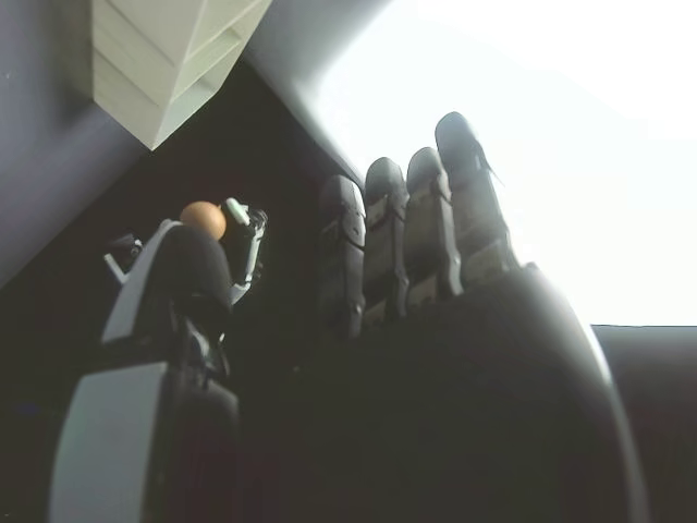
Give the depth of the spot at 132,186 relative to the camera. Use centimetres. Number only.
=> 81.8
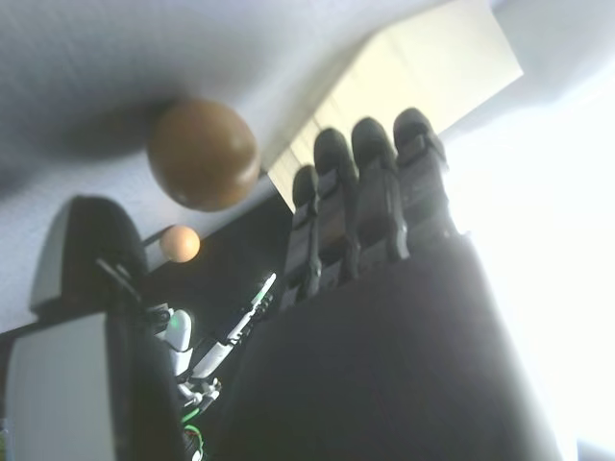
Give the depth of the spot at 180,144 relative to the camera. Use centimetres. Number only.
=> 10.4
